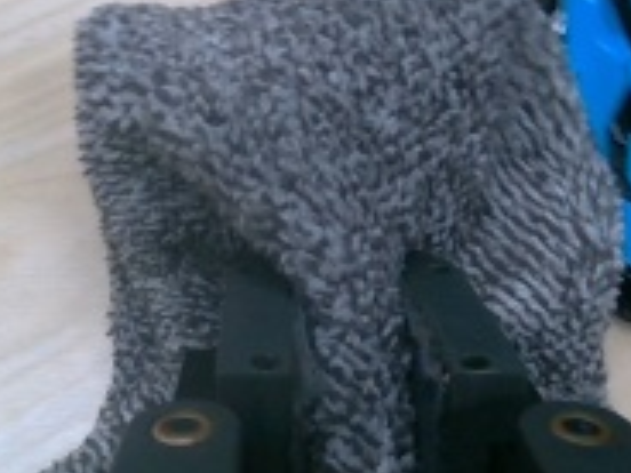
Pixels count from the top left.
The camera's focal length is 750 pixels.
Query: Depth reading at the grey cloth at (x=365, y=111)? Round it. Don't use digits.
Result: Four inches
Query: Taking the spot at (x=207, y=457) as the reference, how far behind it is the spot at (x=94, y=87) in depth? Round it. Don't use digits.
Result: One inch
Query: Is the spot at (x=46, y=323) out past 12 inches from the camera?
Result: No
Query: Check whether the distance from the camera to the spot at (x=296, y=77) is below 6 inches.
Result: Yes
Query: Please estimate how far the spot at (x=94, y=87) lies from the spot at (x=296, y=77). Round it. Don't use digits.
Result: One inch
